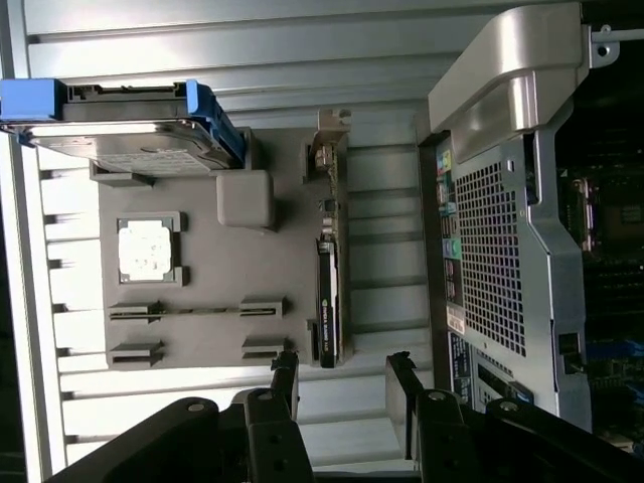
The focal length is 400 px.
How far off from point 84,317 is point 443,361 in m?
0.323

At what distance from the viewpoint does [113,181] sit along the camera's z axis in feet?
1.029

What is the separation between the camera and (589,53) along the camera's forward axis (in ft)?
0.619

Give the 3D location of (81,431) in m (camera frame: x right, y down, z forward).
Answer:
(-0.221, 0.170, 0.360)

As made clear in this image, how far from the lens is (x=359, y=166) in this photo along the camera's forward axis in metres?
0.354

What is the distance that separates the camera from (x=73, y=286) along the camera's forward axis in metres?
0.355

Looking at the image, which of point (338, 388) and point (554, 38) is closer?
point (554, 38)

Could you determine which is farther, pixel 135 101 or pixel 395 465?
pixel 395 465

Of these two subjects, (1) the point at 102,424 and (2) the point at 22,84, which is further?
(1) the point at 102,424

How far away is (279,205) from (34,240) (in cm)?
22.3

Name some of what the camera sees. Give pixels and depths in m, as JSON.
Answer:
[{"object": "gpu", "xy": [330, 278], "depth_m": 0.274}, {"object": "tray", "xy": [267, 268], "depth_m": 0.350}]

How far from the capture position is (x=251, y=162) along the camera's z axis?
0.311 metres

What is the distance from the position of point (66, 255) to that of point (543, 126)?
0.382 metres

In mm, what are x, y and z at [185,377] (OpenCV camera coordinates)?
(-123, 120, 358)

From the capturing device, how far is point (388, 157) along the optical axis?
35.4 cm

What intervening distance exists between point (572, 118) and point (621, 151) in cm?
5.4

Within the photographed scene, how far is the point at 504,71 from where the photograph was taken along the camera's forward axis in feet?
0.631

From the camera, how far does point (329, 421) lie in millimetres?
358
